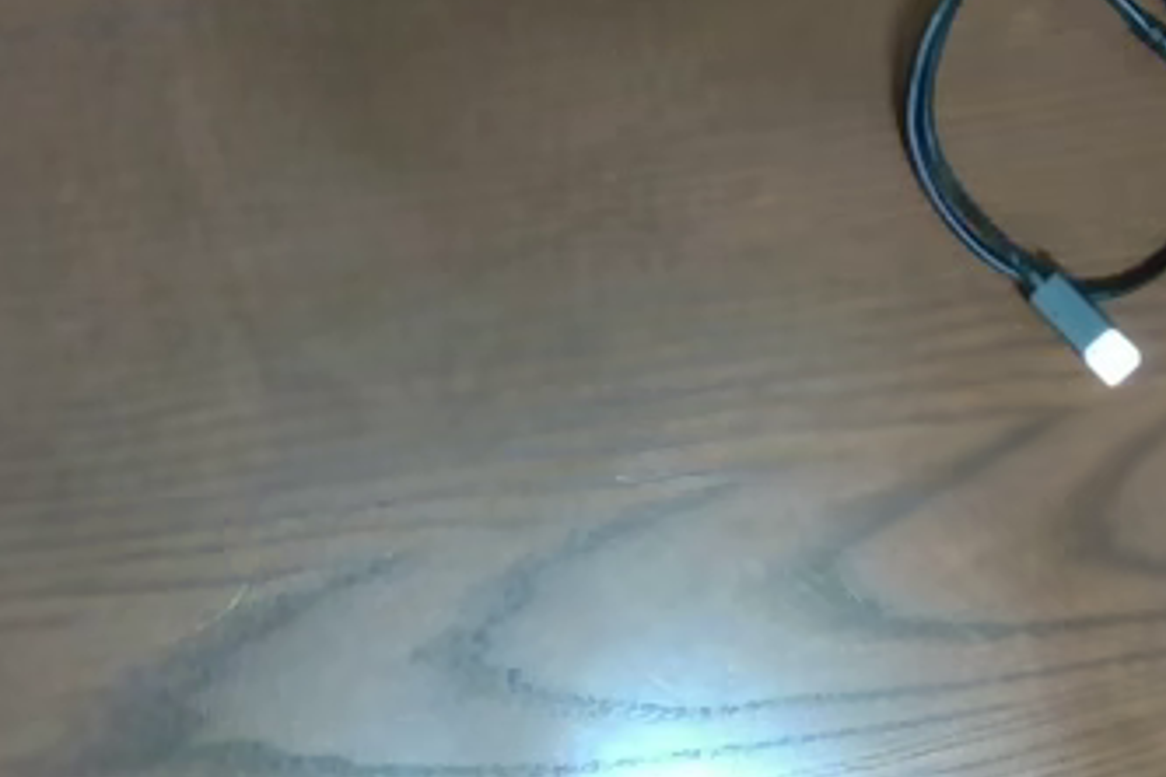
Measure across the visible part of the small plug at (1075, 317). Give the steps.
Physical span ≈ 4.5 cm
Edges: (1041, 281), (1130, 376)
Apparent span = sqrt((1130 - 1041)^2 + (376 - 281)^2) = 130 px
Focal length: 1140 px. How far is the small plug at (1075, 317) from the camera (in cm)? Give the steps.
Depth = focal length * physical span / apparent span = 1140 * 4.5 / 130 = 39.5 cm
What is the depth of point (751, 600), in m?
0.365
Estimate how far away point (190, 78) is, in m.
0.318
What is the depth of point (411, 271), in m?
0.334
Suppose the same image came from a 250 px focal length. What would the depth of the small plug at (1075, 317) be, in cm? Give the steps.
Depth = focal length * physical span / apparent span = 250 * 4.5 / 130 = 8.7 cm
